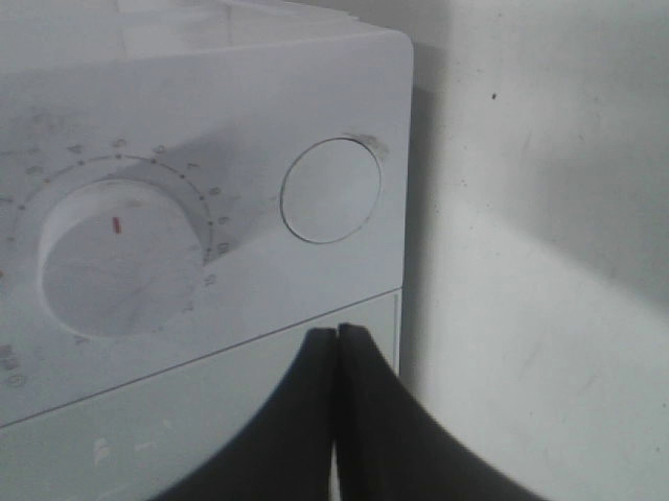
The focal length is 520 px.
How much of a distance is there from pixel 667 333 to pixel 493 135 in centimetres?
7.1

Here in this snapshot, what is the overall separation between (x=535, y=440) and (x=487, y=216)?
0.076 metres

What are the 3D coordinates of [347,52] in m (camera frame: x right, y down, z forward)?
(0.004, -0.050, 0.149)

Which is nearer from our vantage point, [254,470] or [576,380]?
[254,470]

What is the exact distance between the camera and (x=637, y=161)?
121 mm

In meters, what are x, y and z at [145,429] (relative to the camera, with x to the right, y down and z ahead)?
(-0.060, 0.064, 0.169)

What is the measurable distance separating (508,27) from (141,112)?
0.101 metres

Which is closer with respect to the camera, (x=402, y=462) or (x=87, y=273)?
(x=402, y=462)

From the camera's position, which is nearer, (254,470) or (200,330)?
(254,470)

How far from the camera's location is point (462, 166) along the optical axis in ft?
0.580

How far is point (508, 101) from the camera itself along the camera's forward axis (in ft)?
0.499

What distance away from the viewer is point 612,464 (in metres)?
0.148

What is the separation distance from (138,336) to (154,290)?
30 mm

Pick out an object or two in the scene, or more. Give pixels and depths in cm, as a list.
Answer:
- round button [331, 190]: 16.4 cm

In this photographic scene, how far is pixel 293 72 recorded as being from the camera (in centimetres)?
14.3

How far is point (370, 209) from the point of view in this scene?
6.84 inches

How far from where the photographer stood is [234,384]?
17.8 cm

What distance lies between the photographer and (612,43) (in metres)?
0.120
